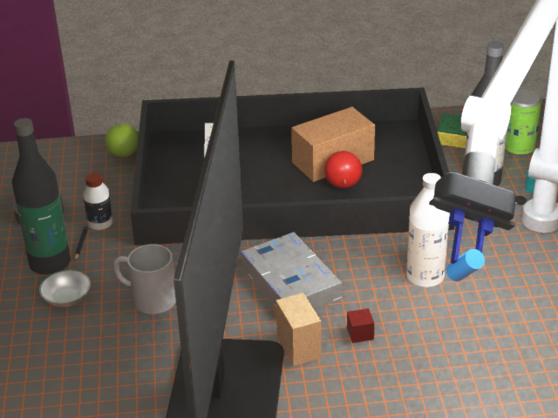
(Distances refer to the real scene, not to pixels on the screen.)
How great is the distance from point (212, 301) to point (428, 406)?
41.3 centimetres

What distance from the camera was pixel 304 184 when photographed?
2.218 m

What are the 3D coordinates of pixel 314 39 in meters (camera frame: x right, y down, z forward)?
(0.133, -0.638, 4.185)

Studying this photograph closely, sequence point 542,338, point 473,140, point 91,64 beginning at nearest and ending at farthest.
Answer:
point 473,140, point 542,338, point 91,64

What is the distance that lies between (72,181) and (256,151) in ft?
1.256

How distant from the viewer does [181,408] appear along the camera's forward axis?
173.0cm

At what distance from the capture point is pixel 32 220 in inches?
76.52

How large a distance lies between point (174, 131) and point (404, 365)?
832 millimetres

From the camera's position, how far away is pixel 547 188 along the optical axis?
202.9 cm

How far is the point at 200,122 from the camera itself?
2.380 m

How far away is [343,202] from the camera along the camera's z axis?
2044 millimetres

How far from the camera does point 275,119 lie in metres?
2.384

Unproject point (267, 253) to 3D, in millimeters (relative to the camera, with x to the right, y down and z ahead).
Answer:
(-21, 80, 1986)

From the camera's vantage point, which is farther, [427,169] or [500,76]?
[427,169]

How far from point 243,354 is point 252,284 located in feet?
0.622

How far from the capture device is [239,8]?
4.411 meters

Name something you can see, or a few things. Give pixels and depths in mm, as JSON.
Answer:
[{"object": "bowl", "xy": [64, 288], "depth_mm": 1978}]

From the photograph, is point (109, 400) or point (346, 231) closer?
point (109, 400)
